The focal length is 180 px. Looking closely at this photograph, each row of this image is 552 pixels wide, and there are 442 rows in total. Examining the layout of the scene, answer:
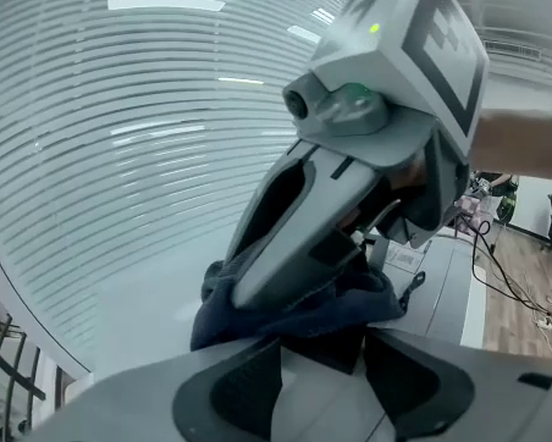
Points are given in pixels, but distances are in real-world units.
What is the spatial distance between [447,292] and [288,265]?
0.516 ft

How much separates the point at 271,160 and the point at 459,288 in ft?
1.700

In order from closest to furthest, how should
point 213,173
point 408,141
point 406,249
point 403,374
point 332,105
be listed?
point 403,374 → point 408,141 → point 332,105 → point 406,249 → point 213,173

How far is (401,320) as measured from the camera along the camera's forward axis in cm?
10.7

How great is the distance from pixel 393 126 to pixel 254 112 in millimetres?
475

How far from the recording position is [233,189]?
0.488 meters

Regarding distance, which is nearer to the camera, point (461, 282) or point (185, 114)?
point (461, 282)

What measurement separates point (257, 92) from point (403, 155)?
50.9cm

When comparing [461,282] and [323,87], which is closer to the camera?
[323,87]

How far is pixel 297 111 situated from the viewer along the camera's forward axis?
111mm

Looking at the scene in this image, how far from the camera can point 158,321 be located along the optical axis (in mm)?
140

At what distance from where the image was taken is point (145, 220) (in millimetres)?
379

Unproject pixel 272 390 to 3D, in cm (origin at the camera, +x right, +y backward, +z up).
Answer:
(-0.5, -5.7, -6.6)

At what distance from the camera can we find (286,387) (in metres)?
0.082

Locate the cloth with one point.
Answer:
(294,309)

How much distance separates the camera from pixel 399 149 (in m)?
0.063

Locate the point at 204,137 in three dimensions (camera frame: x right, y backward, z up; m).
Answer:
(-0.168, -0.413, 0.192)

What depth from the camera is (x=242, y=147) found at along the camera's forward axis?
18.58 inches
